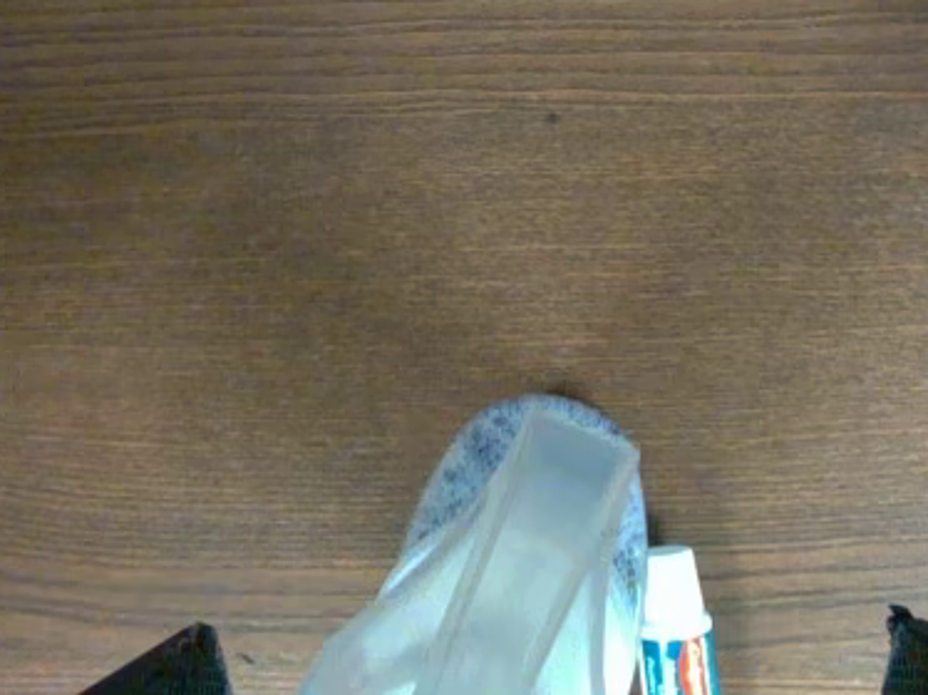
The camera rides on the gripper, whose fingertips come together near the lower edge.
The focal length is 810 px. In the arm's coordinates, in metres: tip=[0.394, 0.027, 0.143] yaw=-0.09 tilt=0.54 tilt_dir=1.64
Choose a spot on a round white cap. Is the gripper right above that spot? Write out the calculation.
Round white cap: pixel (673, 599)
Going straight down, the gripper lands at: (554, 666)
Error right in the image ≈ 0.020 m
Error up in the image ≈ -0.016 m (as if seen from straight overhead; perspective puts the point's pixel above the landing spot)
Image right, in the arm's axes = (cos(yaw), sin(yaw)) = (cos(-0.09), sin(-0.09)) = (0.996, -0.090)
Image up, in the arm's axes = (-sin(yaw), cos(yaw)) = (0.090, 0.996)
Move = error right * image right + error up * image up = 0.020 * (0.996, -0.090) + (-0.016) * (0.090, 0.996) = (0.018, -0.018) m
New position = tip + move = (0.394, 0.027) + (0.018, -0.018) = (0.412, 0.009) m
Length of the move = sqrt(0.018^2 + (-0.018)^2) = 0.025 m
Lined up (within 0.02 m)? 0.025 >= 0.02, so no
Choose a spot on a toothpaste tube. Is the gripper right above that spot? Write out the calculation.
Toothpaste tube: pixel (678, 681)
Going straight down, the gripper lands at: (554, 666)
Error right in the image ≈ 0.022 m
Error up in the image ≈ -0.038 m
Image right, in the arm's axes = (cos(yaw), sin(yaw)) = (cos(-0.09), sin(-0.09)) = (0.996, -0.090)
Image up, in the arm's axes = (-sin(yaw), cos(yaw)) = (0.090, 0.996)
Move = error right * image right + error up * image up = 0.022 * (0.996, -0.090) + (-0.038) * (0.090, 0.996) = (0.018, -0.040) m
New position = tip + move = (0.394, 0.027) + (0.018, -0.040) = (0.412, -0.013) m
Length of the move = sqrt(0.018^2 + (-0.040)^2) = 0.044 m
Lined up (within 0.02 m)? 0.044 >= 0.02, so no
